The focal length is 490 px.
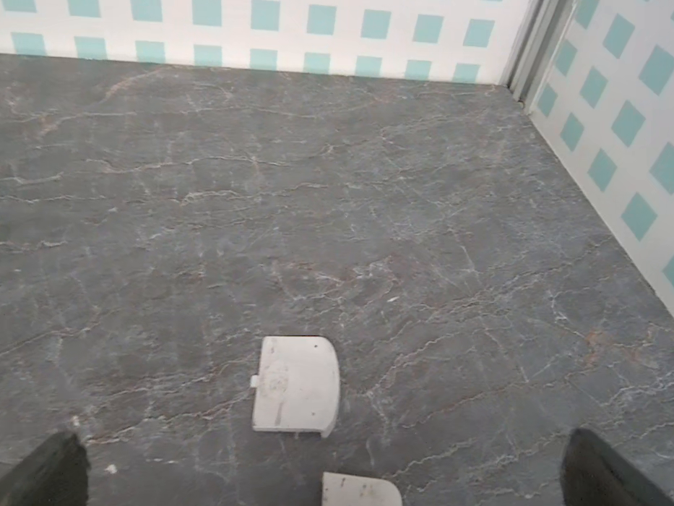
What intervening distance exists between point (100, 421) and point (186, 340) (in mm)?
55

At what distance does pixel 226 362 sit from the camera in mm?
274

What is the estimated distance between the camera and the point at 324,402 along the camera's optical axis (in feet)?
0.85

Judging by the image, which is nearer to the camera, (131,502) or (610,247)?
(131,502)

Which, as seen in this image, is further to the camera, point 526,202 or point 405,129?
point 405,129

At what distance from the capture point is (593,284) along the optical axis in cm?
35.4

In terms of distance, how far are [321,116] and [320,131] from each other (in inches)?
0.85

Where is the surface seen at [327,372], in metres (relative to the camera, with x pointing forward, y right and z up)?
(0.270, -0.005, -0.058)

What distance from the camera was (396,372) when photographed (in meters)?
0.29

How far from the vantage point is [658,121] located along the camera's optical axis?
0.40 m

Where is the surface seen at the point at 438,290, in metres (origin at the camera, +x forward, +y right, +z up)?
(0.330, 0.067, -0.021)

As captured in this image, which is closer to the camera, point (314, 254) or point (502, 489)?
point (502, 489)

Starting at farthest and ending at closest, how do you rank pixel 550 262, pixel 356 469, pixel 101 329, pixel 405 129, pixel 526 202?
pixel 405 129, pixel 526 202, pixel 550 262, pixel 101 329, pixel 356 469

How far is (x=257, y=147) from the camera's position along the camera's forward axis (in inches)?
15.68

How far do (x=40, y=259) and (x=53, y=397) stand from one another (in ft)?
0.29

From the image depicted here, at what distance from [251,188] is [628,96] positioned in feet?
1.13

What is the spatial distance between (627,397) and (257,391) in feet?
0.70

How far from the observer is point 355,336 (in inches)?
11.71

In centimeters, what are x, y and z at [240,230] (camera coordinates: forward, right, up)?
(33.7, -6.7, 1.6)

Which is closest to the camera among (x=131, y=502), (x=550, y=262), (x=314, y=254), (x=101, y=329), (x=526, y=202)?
(x=131, y=502)

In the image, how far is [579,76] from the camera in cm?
49.0

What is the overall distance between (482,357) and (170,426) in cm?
17.8

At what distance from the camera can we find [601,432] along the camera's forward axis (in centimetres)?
28.2
